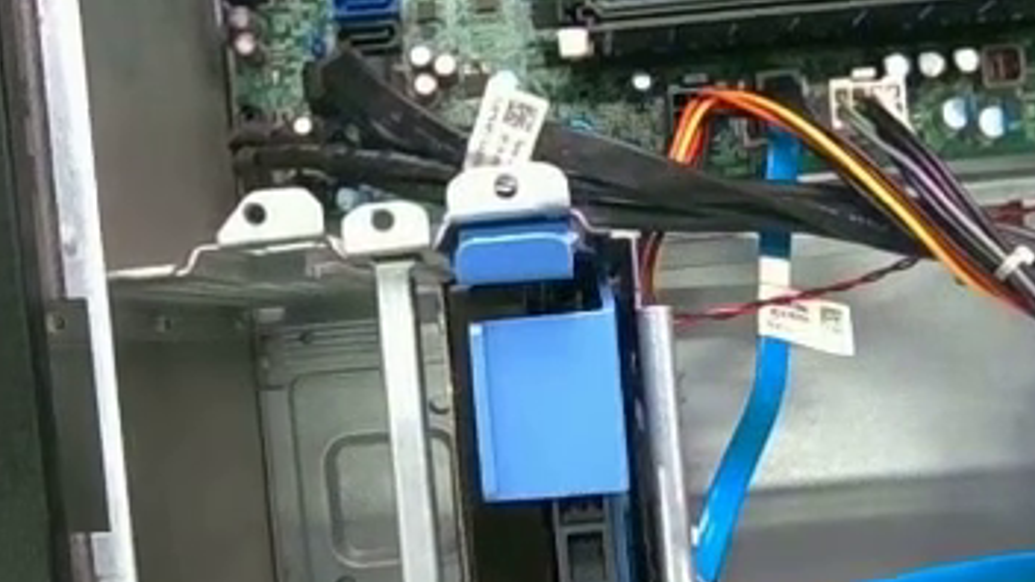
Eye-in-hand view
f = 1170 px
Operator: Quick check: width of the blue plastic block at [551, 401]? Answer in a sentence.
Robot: I'd say 2.1 cm.
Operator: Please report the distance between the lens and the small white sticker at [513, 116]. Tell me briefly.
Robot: 23.4 cm, roughly.
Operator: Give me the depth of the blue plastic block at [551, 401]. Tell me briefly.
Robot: About 16.8 cm.
